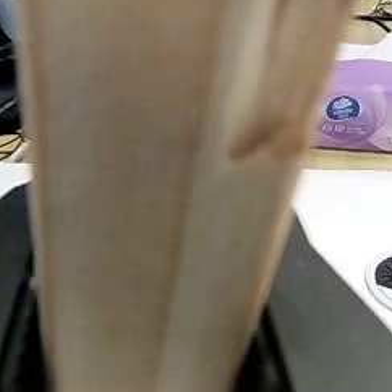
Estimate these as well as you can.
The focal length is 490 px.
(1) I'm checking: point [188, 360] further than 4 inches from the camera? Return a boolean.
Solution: False
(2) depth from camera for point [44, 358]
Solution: ~2.5 inches
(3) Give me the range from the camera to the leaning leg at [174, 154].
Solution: ~2.0 inches
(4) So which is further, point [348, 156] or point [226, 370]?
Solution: Point [348, 156]
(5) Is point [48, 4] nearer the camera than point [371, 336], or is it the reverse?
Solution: Point [48, 4]
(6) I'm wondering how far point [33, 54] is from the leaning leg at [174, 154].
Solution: ~0.7 inches
